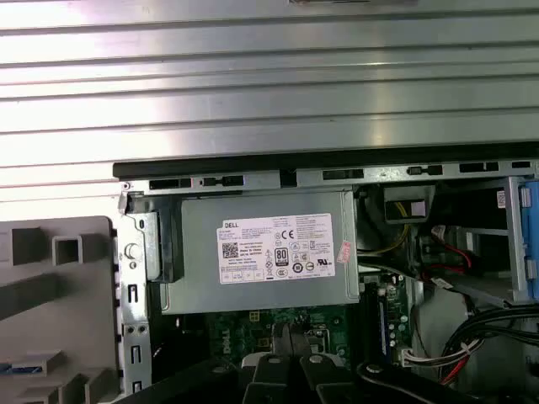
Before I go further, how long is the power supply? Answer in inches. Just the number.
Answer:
4.5
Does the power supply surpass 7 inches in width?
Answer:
Nope
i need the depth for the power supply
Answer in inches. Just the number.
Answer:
8.8
